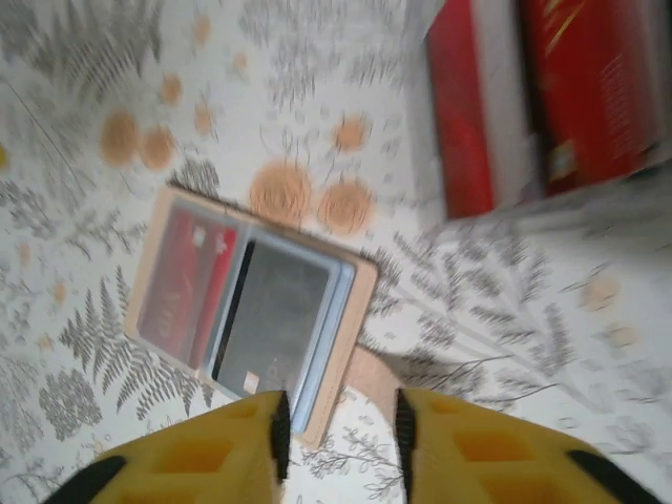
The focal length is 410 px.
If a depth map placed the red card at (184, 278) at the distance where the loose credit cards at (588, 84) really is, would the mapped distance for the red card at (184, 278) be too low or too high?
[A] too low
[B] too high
A
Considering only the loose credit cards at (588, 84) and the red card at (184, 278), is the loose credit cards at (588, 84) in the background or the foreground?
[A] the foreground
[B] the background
A
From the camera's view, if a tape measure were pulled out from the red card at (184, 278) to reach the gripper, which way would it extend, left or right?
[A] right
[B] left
A
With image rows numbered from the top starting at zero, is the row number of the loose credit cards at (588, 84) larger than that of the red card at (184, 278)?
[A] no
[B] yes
A
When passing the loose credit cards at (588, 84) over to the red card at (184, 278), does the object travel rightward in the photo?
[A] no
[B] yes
A
